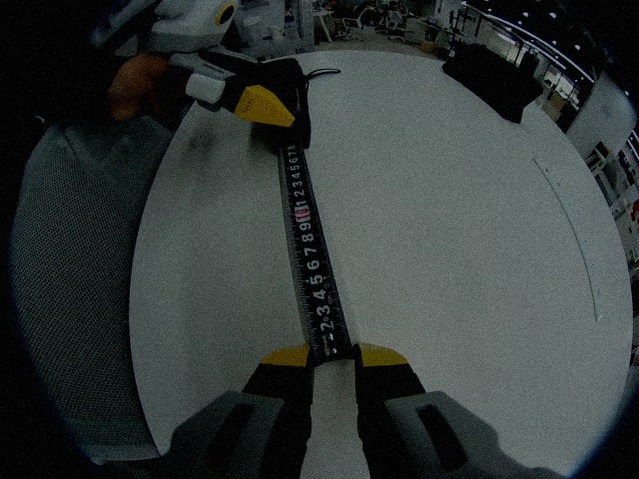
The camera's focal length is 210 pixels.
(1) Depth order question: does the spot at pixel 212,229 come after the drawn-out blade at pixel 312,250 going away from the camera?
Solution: yes
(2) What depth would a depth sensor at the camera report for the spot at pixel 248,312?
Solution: Estimated at 13.5cm.
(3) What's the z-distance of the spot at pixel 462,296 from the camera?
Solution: That's 13.3cm.
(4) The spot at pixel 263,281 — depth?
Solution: Around 14.4cm.
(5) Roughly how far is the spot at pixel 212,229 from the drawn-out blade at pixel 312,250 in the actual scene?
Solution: Somewhere around 9.4cm.
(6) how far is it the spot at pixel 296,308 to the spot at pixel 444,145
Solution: I get 23.2cm.
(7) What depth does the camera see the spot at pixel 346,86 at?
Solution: The camera is 26.0cm from the spot at pixel 346,86.
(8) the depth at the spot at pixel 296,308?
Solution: Somewhere near 13.6cm.
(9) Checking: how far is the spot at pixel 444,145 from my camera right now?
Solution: That's 19.9cm.
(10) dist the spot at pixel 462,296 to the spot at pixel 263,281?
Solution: Roughly 14.8cm.
